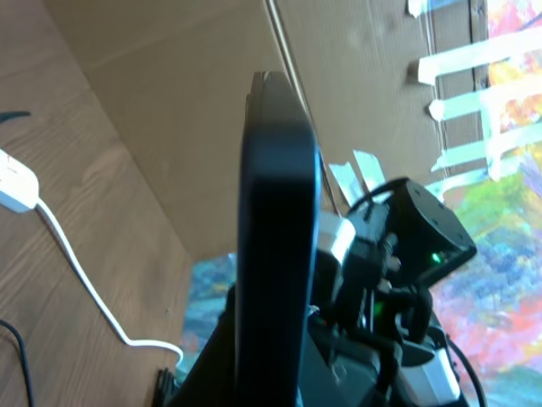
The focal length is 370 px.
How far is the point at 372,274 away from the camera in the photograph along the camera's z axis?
172 mm

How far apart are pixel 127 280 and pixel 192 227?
0.343m

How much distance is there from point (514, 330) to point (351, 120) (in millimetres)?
1022

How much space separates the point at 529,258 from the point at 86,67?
1349mm

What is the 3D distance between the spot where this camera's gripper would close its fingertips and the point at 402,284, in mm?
196

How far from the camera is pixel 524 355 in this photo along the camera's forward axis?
4.634 feet

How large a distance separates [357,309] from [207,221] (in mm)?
851

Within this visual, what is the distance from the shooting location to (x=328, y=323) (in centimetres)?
20.1

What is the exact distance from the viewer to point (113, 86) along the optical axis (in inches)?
32.18

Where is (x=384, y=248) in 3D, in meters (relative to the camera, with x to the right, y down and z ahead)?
(0.052, 0.021, 0.173)

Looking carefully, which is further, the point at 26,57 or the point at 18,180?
the point at 26,57

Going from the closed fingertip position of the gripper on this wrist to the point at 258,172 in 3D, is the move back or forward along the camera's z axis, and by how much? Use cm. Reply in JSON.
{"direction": "back", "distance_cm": 4.7}

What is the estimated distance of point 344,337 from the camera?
0.659 feet

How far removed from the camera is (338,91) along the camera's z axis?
864 millimetres

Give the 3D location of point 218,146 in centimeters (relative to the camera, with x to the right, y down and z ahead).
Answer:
(-13.3, -14.2, 91.0)

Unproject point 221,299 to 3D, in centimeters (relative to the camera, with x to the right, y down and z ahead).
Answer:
(-16.1, 30.7, 117.4)

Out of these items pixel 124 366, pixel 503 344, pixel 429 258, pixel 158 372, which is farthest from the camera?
pixel 503 344

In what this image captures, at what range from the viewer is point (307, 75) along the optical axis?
33.08 inches

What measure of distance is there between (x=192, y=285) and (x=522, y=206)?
0.959 metres

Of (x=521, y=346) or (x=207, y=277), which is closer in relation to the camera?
(x=207, y=277)

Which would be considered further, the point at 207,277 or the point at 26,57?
the point at 207,277

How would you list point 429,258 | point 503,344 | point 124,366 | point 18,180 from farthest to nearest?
point 503,344, point 124,366, point 18,180, point 429,258

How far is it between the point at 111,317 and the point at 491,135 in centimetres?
96.7

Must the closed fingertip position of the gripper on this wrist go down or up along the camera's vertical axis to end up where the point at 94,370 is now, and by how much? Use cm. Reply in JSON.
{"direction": "down", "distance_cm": 21.6}

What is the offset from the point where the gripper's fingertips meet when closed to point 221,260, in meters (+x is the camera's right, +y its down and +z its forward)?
(-0.144, 0.139, 1.012)

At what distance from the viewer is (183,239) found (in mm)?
1037

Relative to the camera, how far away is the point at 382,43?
819 millimetres
